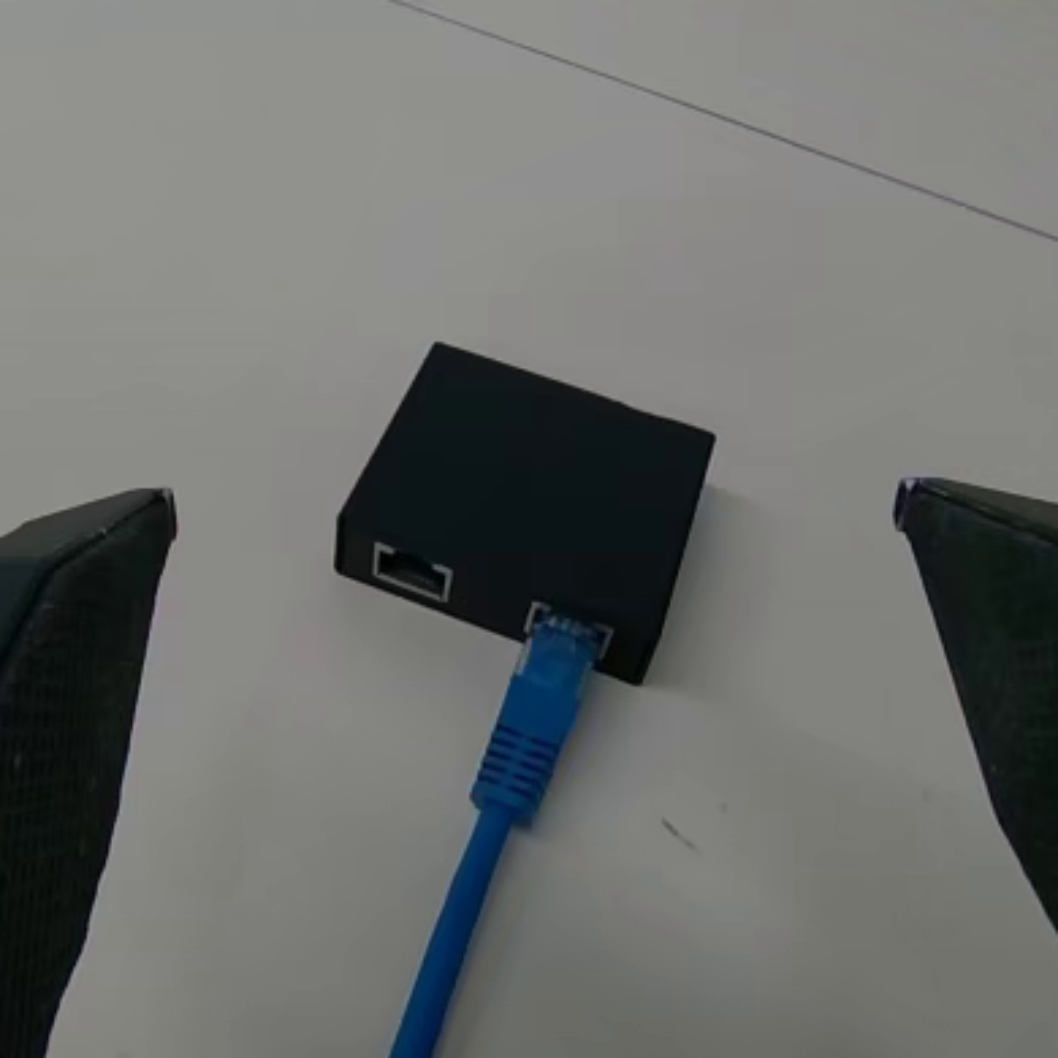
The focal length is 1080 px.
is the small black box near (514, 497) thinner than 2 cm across no
